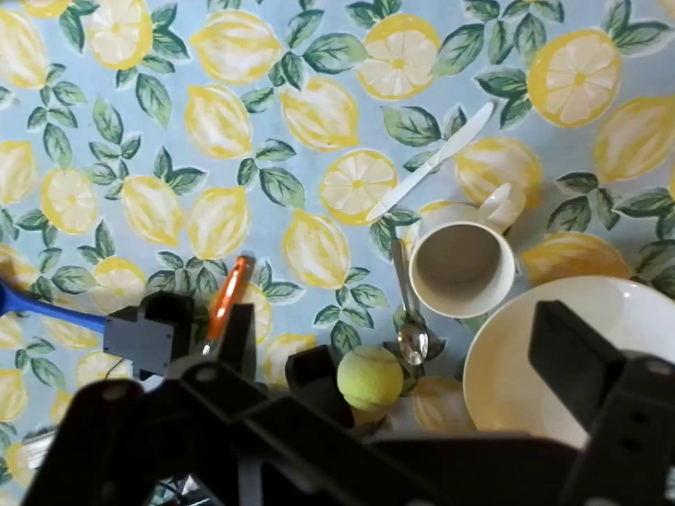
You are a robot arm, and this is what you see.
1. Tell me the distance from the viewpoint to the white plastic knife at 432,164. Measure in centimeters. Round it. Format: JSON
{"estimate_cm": 50}
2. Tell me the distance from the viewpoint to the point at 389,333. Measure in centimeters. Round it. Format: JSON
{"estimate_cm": 55}
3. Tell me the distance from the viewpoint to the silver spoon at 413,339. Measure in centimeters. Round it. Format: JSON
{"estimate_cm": 53}
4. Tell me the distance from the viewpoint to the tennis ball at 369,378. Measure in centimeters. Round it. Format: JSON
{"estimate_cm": 50}
